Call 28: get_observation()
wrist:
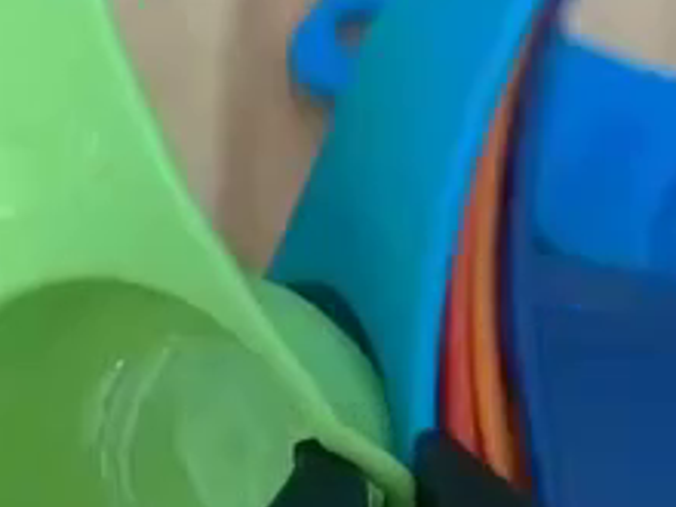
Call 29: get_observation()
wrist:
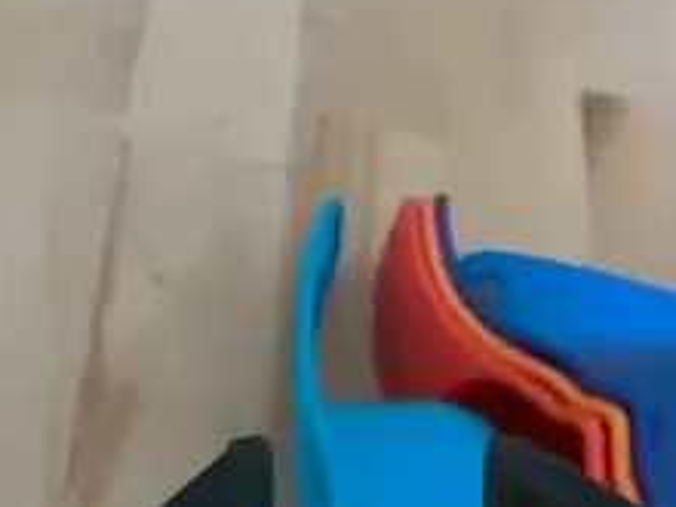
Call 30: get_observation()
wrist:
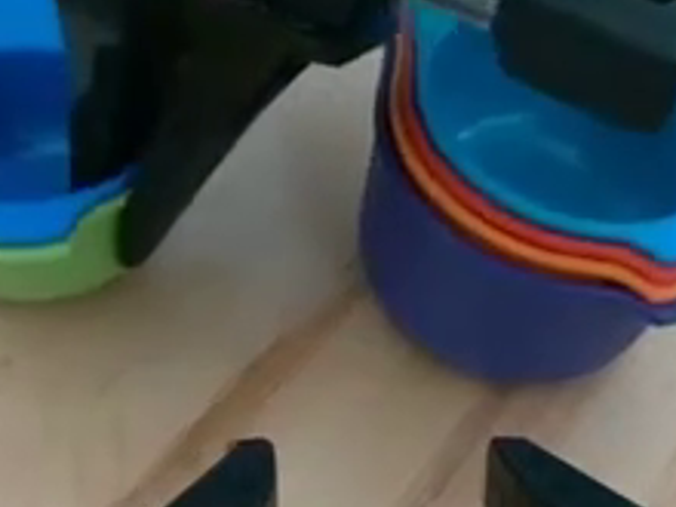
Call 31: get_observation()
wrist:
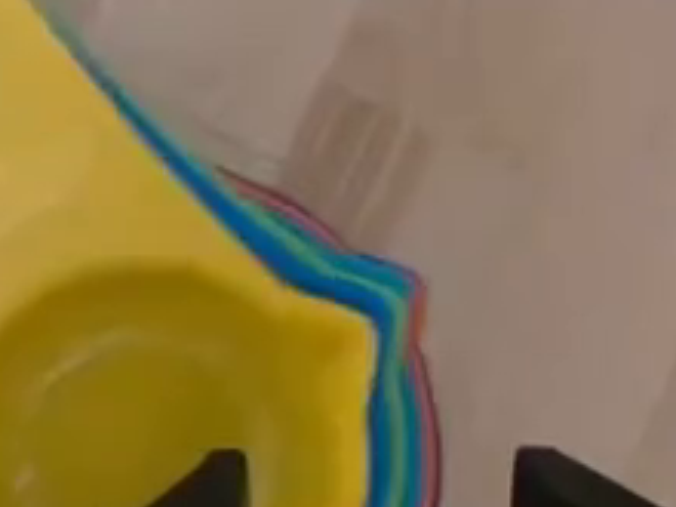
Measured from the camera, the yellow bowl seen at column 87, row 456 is 130 millimetres away.
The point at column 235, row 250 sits 130 millimetres from the camera.
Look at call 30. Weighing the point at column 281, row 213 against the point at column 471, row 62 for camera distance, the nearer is the point at column 471, row 62.
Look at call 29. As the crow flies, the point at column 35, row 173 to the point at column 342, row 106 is 95 millimetres.
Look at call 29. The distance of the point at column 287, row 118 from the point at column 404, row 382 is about 100 millimetres.
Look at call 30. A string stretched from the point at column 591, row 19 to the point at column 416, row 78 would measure 58 millimetres.
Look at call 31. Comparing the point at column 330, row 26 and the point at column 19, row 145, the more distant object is the point at column 330, row 26.
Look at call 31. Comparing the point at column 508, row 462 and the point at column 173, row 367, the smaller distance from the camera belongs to the point at column 173, row 367.
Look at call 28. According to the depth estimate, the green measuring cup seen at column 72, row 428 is 120 millimetres from the camera.
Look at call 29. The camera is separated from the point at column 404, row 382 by 236 millimetres.
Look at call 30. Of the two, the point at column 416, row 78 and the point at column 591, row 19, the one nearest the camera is the point at column 591, row 19.
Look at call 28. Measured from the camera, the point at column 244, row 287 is 99 millimetres away.
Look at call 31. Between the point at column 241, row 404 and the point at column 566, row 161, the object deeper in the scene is the point at column 566, row 161.
